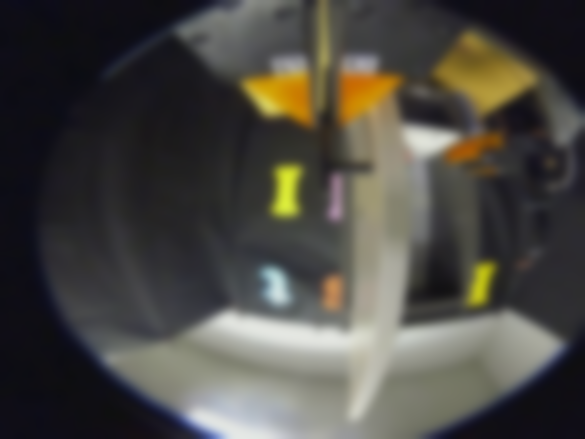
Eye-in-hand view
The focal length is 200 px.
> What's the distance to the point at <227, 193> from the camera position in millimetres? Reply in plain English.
It's roughly 1138 mm from the lens.
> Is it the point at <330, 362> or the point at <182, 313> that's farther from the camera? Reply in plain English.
The point at <330, 362>, by depth.
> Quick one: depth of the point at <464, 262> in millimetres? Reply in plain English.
Maybe 395 mm.
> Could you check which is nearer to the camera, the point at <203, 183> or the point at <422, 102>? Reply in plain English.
The nearer one is the point at <422, 102>.
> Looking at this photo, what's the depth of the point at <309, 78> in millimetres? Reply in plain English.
It's 65 mm away.
